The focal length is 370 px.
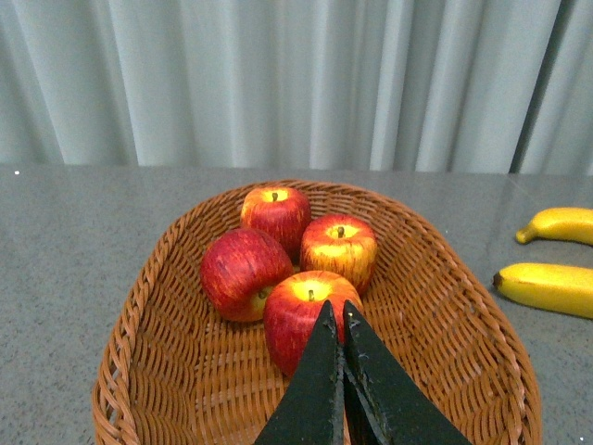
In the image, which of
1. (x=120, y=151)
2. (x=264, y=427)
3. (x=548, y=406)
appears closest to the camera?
(x=264, y=427)

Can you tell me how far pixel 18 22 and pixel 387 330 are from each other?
66.8 cm

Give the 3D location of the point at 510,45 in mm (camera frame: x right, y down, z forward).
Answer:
(319, -272, 547)

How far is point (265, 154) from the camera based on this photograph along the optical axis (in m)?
0.654

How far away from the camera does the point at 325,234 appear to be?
0.305 meters

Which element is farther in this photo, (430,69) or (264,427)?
(430,69)

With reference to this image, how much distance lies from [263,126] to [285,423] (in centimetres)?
60.4

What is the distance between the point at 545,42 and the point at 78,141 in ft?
2.457

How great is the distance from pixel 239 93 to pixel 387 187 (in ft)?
0.905

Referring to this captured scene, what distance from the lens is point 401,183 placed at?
597 mm

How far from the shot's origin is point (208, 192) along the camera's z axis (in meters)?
0.553

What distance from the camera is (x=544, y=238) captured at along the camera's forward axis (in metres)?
0.449

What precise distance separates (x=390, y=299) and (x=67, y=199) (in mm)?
470

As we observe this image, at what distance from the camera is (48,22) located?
53.5 cm

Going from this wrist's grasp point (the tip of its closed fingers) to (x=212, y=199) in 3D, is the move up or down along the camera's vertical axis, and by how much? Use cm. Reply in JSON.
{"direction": "up", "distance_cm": 5.0}

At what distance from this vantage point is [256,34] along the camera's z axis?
0.552 metres

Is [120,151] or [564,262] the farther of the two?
[120,151]

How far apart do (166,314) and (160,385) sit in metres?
0.055

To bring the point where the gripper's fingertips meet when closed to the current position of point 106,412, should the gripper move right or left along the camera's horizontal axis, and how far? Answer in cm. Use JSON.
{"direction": "left", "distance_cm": 10.3}

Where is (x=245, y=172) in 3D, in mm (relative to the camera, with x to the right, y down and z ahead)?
(-87, -93, 627)

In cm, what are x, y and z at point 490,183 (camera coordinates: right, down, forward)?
(31.7, -7.3, 60.0)

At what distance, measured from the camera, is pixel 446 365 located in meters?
0.247

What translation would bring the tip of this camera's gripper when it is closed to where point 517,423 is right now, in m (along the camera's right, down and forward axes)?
(0.099, 0.073, 0.076)

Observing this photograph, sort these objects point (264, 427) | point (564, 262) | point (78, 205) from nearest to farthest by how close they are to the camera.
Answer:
point (264, 427)
point (564, 262)
point (78, 205)

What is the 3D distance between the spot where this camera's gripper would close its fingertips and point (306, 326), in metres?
0.131

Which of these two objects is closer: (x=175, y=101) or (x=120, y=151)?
(x=175, y=101)

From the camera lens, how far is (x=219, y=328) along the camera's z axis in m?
0.299
